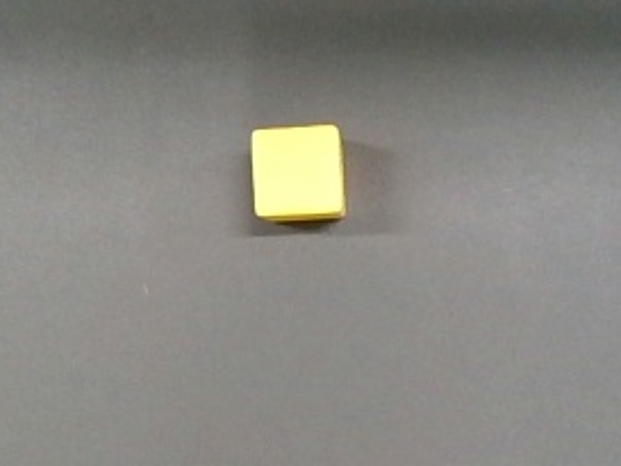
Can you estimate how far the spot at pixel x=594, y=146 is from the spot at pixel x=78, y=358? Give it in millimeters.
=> roughly 348 millimeters
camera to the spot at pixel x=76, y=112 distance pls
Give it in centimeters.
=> Close to 57.1 centimeters.
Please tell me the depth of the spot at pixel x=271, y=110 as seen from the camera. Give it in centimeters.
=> I'd say 56.1 centimeters.
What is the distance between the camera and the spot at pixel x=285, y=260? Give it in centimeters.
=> It's about 55.4 centimeters away.
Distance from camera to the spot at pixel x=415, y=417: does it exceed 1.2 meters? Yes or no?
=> No.
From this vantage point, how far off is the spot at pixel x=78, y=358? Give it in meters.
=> It's roughly 0.560 meters from the lens.
